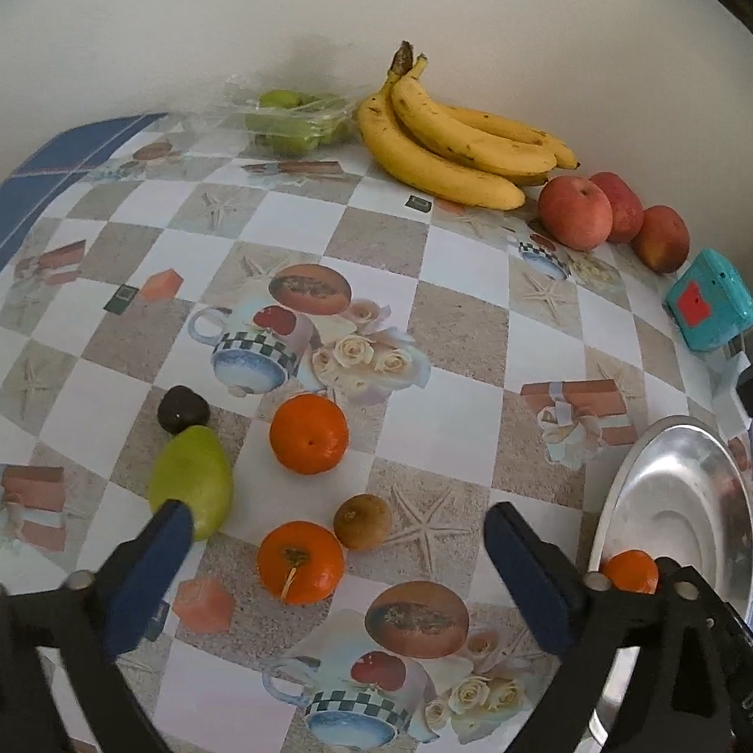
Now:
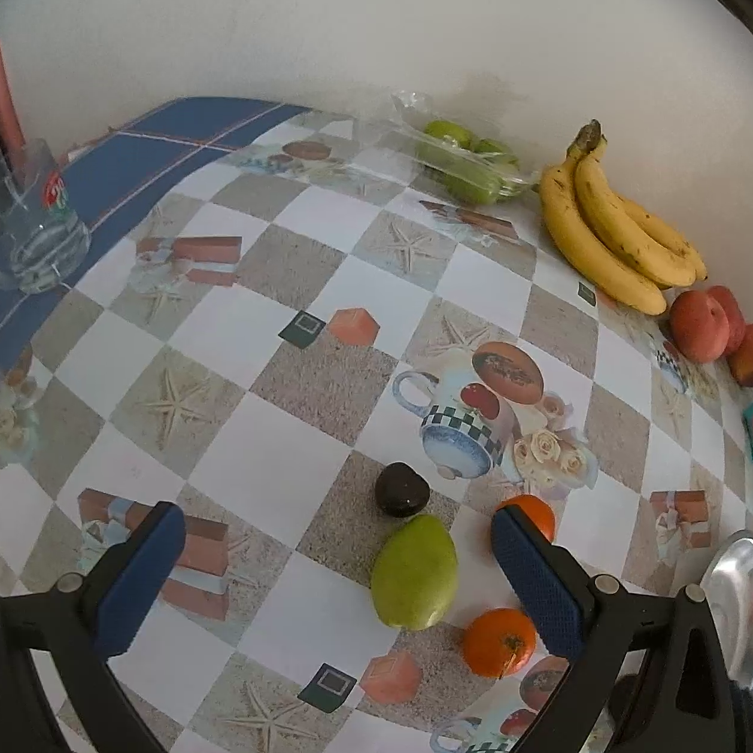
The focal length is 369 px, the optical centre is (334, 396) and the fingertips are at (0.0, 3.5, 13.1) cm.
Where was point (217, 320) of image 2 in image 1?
[62, 309]
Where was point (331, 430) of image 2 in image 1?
[136, 373]
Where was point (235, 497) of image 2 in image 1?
[69, 444]
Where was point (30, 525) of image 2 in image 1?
out of view
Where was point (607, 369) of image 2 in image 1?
[439, 266]
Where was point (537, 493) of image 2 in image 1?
[344, 399]
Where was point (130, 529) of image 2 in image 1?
[4, 486]
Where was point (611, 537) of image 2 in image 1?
[465, 441]
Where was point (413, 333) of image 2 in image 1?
[213, 277]
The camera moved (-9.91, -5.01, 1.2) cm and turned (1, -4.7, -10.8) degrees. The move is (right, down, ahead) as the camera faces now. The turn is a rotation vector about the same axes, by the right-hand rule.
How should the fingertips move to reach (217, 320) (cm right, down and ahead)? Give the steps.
In image 1: (62, 309)
Lens distortion: too large to triangulate
Depth ≈ 22.8 cm
Right of the camera ≈ -7.6 cm
Down from the camera ≈ -4.9 cm
From the fingertips = (right, down, depth) − fingertips = (-7.6, -4.9, 22.8) − (0.0, 3.5, 13.1) = (-7.6, -8.4, 9.7) cm
Between the fingers? no
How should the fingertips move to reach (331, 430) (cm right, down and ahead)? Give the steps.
In image 1: (136, 373)
Lens distortion: too large to triangulate
Depth ≈ 20.1 cm
Right of the camera = (x − centre x) × depth ÷ focal length = (331 − 334) × 20.1 ÷ 369 = -0.2 cm
Down from the camera = (y − centre y) × depth ÷ focal length = (430 − 396) × 20.1 ÷ 369 = 1.9 cm
From the fingertips = (right, down, depth) − fingertips = (-0.2, 1.9, 20.1) − (0.0, 3.5, 13.1) = (-0.2, -1.6, 7.0) cm
Between the fingers? no
